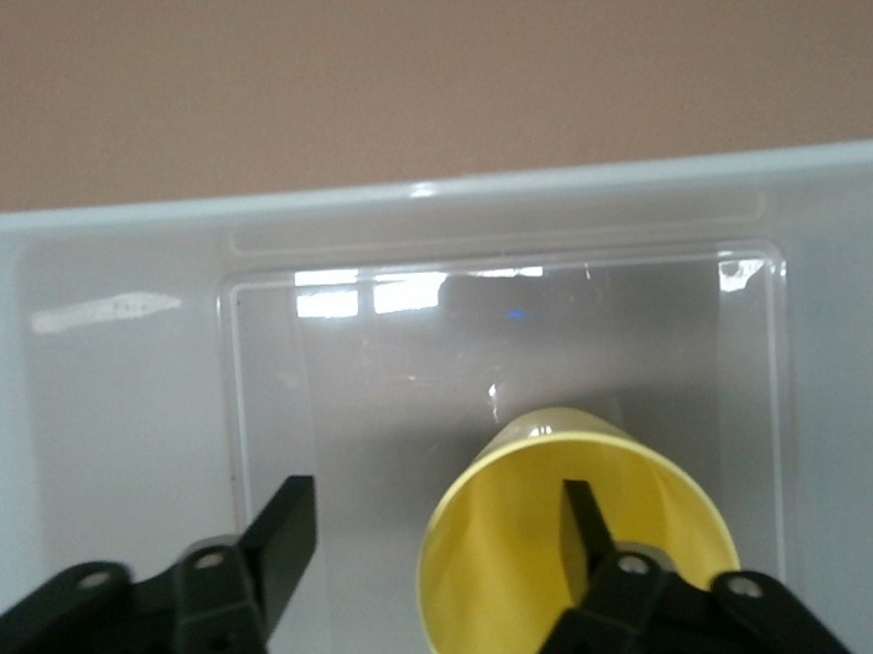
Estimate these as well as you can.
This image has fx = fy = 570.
### How much higher or lower than the tool line is the yellow cup, as seen by the wrist camera?
28 mm down.

### how far ahead of the gripper tips is the yellow cup along its axis
10 mm.

### Side offset from my fingertips to the yellow cup?
16 mm right.

